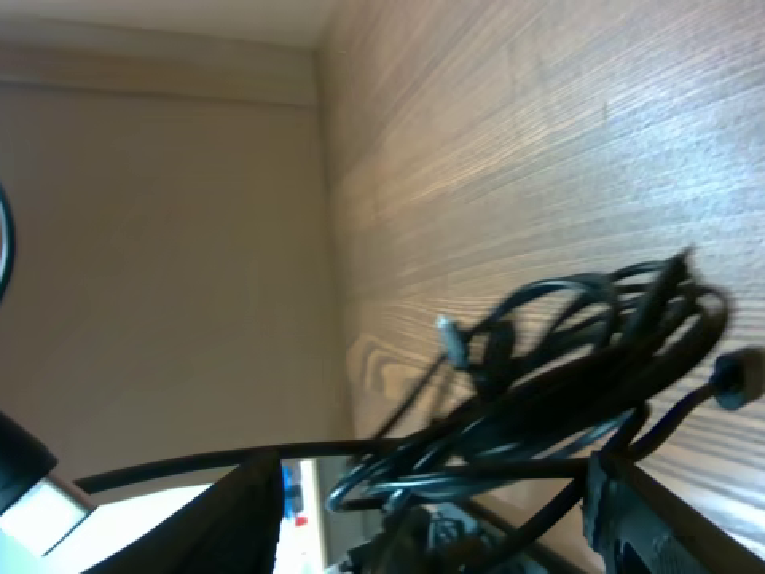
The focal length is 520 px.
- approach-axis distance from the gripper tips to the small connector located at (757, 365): 16.4 cm
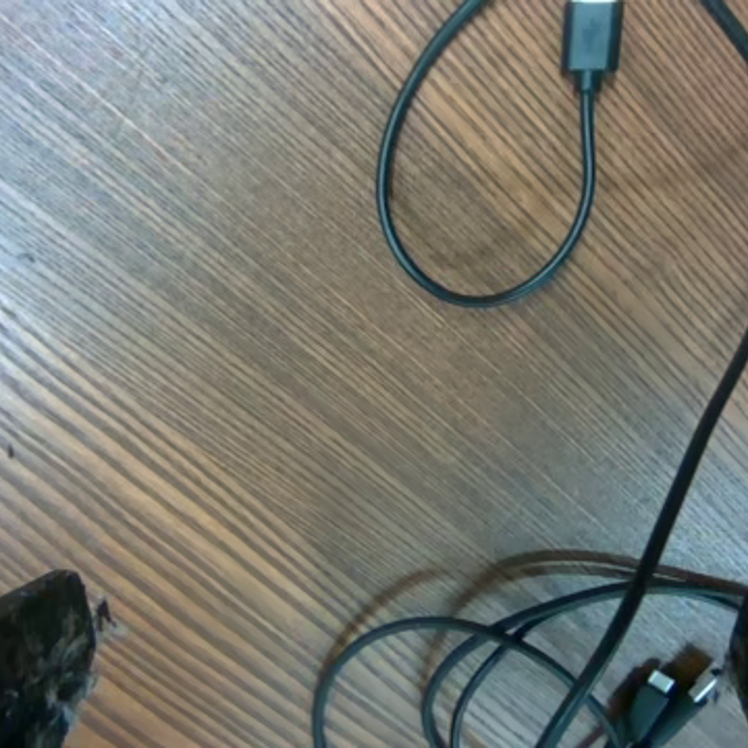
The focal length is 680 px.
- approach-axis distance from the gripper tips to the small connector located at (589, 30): 13.0 cm
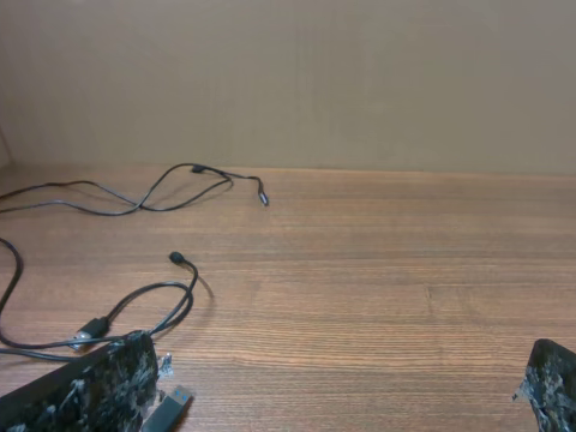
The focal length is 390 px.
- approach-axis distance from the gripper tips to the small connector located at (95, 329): 17.3 cm
